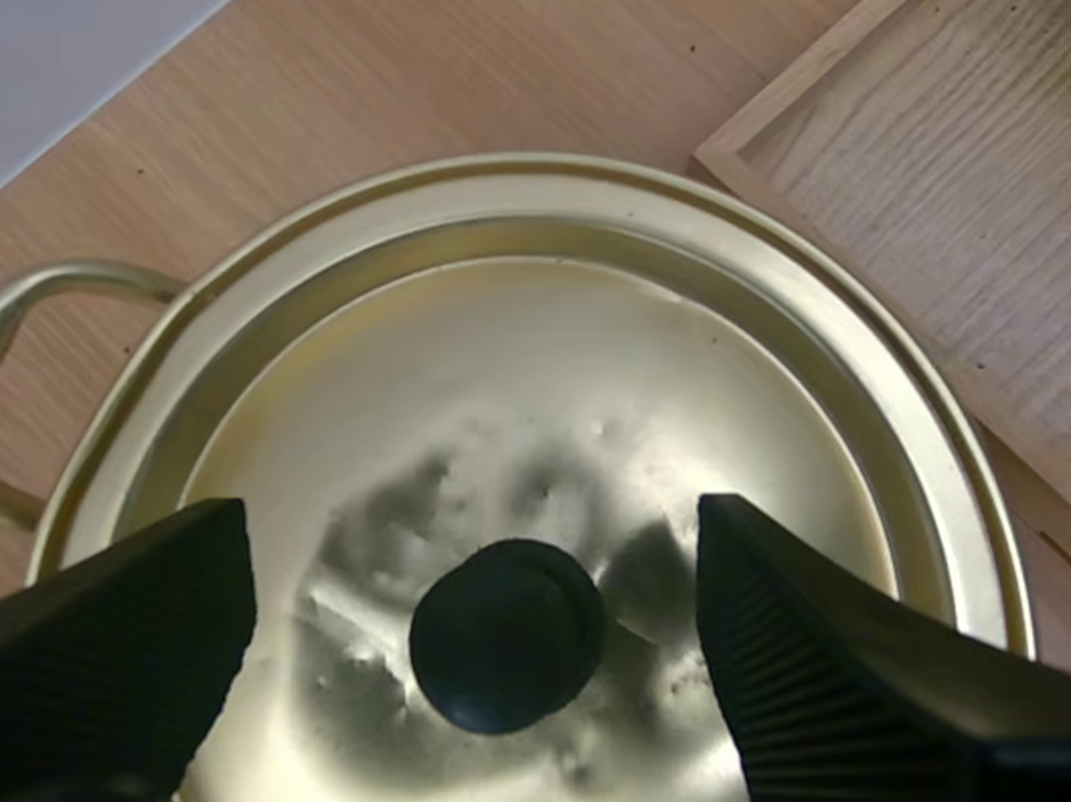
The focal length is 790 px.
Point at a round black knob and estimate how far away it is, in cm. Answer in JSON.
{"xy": [507, 634], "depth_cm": 10.7}
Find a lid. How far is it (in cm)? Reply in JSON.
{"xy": [746, 377], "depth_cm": 14.4}
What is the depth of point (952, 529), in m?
0.134
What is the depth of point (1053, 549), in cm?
19.9
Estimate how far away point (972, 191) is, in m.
0.212
